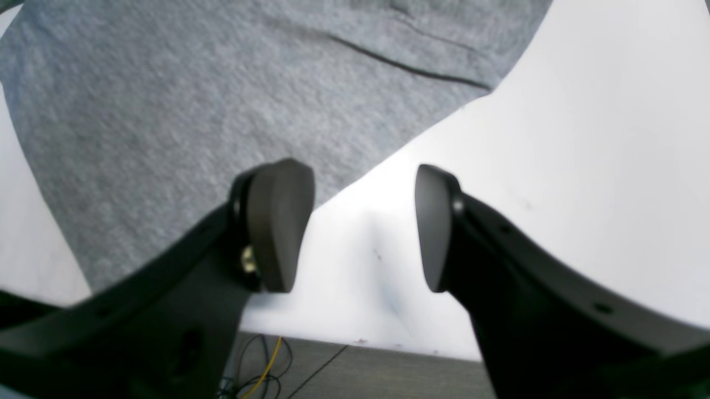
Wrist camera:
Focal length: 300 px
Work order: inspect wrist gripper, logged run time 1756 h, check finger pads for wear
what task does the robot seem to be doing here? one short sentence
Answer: It seems to be handling a grey piece of fabric, maybe to fold or flatten it.
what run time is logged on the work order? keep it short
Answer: 1756 h
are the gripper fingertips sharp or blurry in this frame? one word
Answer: Blurry
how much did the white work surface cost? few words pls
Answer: Can't tell from the photo
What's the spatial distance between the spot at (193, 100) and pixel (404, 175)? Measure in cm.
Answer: 12.7
